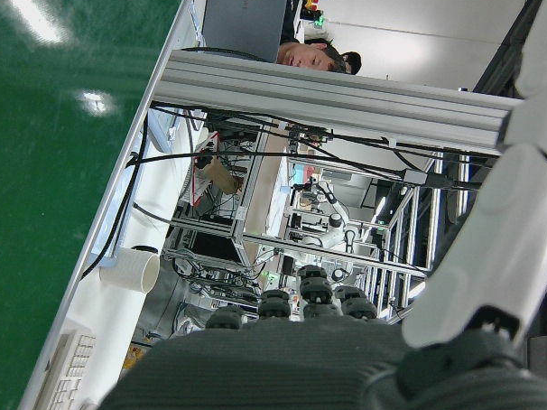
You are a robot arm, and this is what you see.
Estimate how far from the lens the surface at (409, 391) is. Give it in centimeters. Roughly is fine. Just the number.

8

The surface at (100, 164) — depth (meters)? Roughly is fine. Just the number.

0.28

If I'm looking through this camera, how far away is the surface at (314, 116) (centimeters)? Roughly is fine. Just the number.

49

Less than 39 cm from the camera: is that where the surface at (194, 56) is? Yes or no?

No

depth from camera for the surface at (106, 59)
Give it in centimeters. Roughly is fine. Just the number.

26

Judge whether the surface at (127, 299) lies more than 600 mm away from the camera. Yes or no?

Yes

